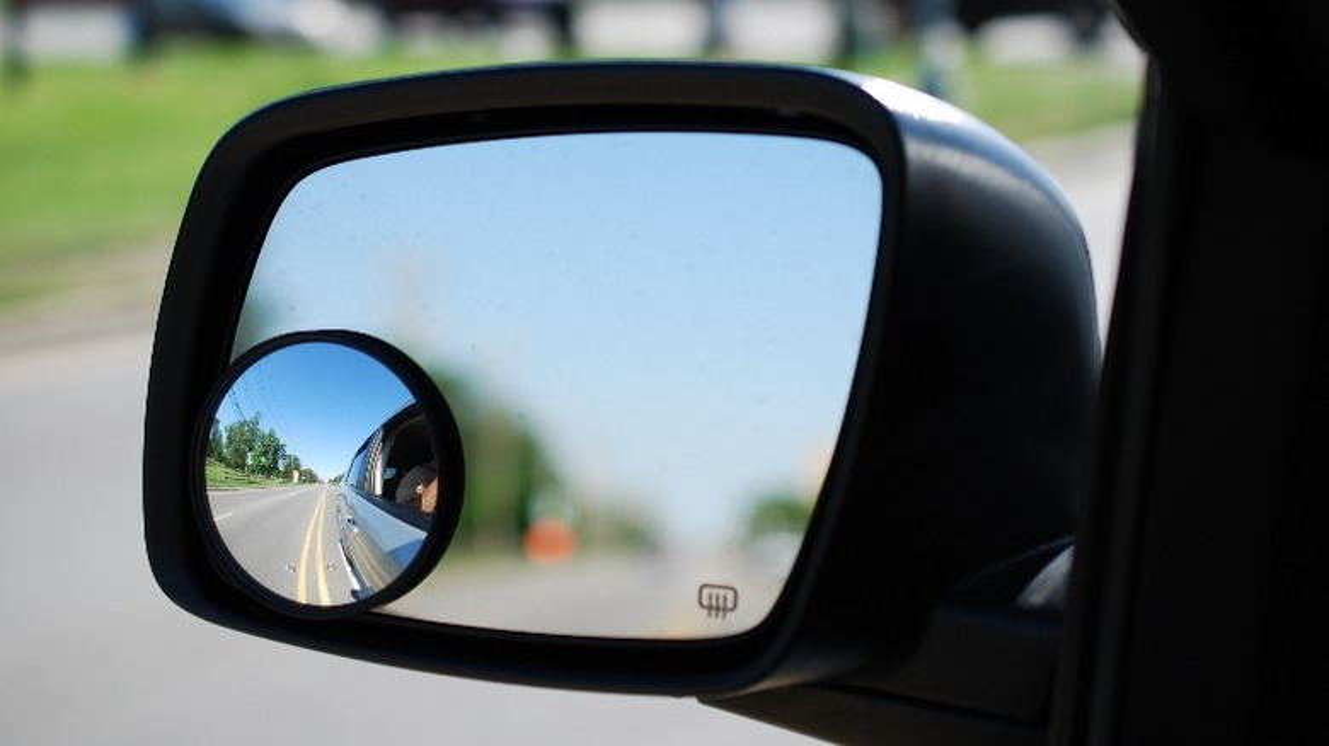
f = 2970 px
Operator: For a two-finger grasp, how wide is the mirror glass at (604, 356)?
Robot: 16.4 cm.
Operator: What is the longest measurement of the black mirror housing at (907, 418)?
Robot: 24.2 cm.
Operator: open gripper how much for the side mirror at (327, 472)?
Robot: 7.7 cm.
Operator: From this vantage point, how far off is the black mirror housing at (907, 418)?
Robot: 74.1 cm.
